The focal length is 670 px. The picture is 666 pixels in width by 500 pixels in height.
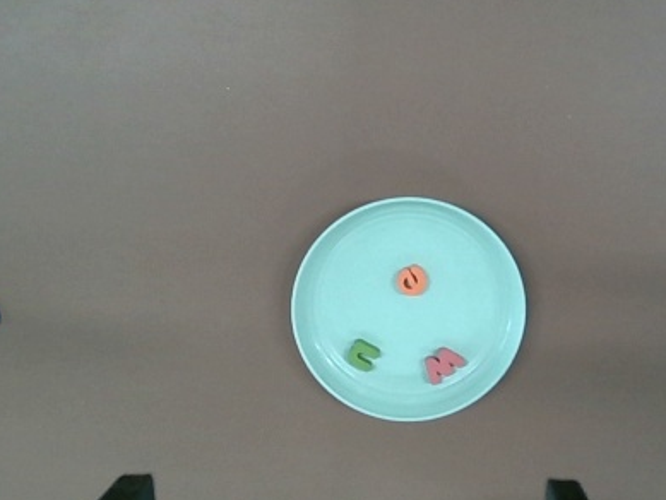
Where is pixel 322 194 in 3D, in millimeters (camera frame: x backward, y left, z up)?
(-572, 8, 48)

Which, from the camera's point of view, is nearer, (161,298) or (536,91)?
(536,91)

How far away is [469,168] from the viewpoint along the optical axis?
0.551 m

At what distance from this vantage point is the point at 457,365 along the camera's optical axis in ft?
1.904

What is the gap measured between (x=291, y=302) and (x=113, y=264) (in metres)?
0.161

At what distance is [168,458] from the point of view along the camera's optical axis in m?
0.644

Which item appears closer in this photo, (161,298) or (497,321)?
(497,321)

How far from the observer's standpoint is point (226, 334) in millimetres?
610

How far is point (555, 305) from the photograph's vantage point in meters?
0.567

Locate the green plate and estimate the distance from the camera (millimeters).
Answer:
(362, 269), 575 millimeters

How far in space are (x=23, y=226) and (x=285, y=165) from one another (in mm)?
240

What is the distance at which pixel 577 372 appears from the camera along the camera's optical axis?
577mm

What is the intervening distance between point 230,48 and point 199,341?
0.258 meters

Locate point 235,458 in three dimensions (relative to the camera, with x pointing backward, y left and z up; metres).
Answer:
(-0.636, 0.091, -0.197)

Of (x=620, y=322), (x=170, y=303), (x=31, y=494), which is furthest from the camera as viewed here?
(x=31, y=494)

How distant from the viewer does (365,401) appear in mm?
592

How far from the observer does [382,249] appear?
0.568 meters

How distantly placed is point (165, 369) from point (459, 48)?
1.264 feet
